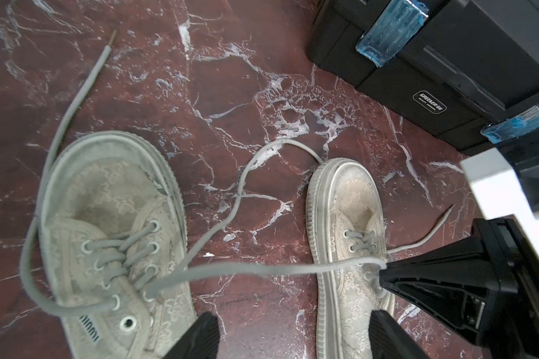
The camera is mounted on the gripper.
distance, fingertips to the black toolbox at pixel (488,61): 37 cm
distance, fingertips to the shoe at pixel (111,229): 16 cm
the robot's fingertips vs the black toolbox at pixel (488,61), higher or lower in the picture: lower
